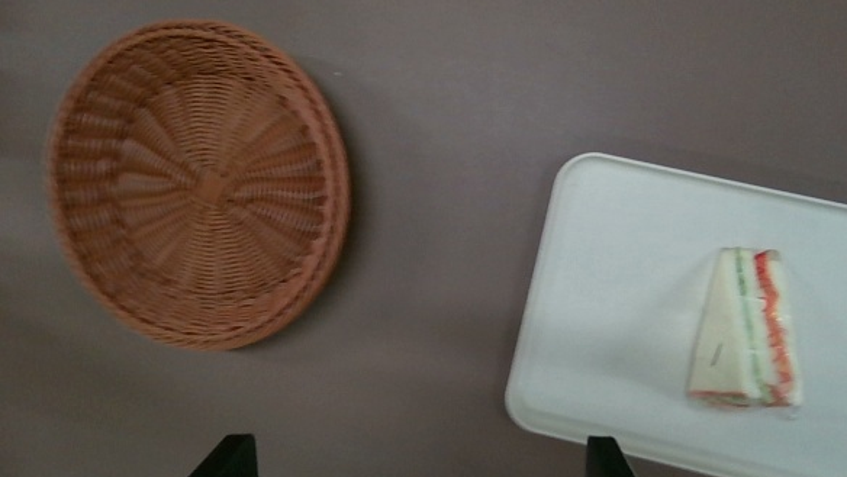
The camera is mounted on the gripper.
[request] What is the current distance between the fingertips and the sandwich?
[reply] The distance from the fingertips to the sandwich is 384 mm.
[request] what's the forward distance to the tray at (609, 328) from the fingertips along the gripper's pointing direction
[reply] The axial distance from the jaws to the tray is 346 mm.
[request] State the lateral offset of the tray with respect to the gripper tips.
[reply] Measured left/right from the fingertips, the tray sits 144 mm right.
